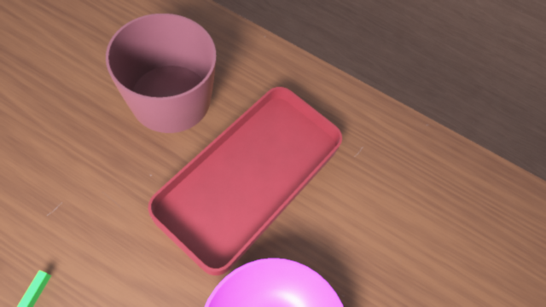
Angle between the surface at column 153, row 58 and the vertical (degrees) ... 7
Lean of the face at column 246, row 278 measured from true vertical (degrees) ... 32
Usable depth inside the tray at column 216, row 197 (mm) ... 22
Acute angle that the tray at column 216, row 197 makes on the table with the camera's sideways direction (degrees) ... 49
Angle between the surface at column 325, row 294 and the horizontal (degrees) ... 67
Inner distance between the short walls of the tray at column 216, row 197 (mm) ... 229
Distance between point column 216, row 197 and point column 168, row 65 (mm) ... 199
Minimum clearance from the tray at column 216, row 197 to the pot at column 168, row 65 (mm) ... 38
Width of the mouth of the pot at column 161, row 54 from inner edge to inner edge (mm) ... 115
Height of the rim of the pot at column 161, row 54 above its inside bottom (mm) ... 86
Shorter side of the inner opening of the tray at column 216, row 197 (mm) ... 110
